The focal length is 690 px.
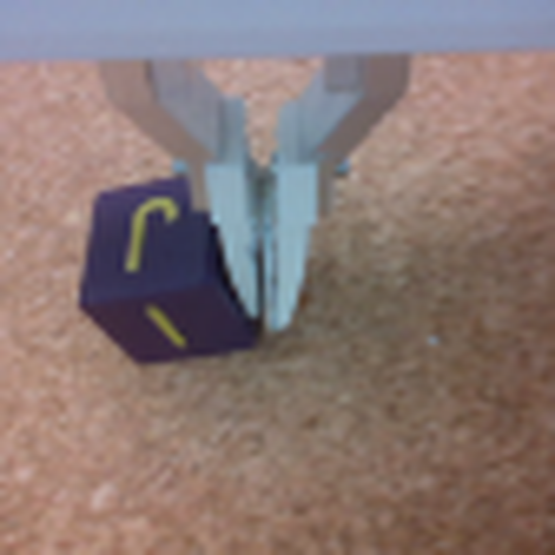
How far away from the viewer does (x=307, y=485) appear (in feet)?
0.528

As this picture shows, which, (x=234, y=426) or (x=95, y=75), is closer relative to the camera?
(x=234, y=426)

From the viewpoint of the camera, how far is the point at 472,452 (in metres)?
0.154

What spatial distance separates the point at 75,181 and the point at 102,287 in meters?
0.092

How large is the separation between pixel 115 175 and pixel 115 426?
0.091 metres

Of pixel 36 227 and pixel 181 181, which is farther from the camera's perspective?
pixel 36 227

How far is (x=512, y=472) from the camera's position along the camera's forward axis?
149 millimetres

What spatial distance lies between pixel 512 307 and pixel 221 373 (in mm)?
75

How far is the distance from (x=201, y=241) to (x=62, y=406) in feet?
0.230

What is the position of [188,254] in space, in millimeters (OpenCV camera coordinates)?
(-22, -5, 156)

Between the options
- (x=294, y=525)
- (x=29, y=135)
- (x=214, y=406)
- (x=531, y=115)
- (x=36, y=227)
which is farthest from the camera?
(x=29, y=135)

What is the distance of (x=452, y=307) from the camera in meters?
0.173

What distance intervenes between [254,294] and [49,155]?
9.1 centimetres

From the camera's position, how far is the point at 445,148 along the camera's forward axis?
20.2 cm

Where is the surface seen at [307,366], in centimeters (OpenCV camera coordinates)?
(0.6, 2.3, 17.7)

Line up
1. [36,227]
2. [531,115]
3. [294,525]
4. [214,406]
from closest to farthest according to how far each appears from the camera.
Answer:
[294,525] → [214,406] → [531,115] → [36,227]

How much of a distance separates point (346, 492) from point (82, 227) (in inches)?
4.86

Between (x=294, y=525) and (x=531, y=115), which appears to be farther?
(x=531, y=115)

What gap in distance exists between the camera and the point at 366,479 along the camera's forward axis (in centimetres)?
15.8

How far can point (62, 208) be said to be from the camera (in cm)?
23.4

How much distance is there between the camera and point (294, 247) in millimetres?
213

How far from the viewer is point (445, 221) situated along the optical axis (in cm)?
18.8

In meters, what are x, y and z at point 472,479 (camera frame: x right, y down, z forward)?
(0.041, 0.043, 0.151)
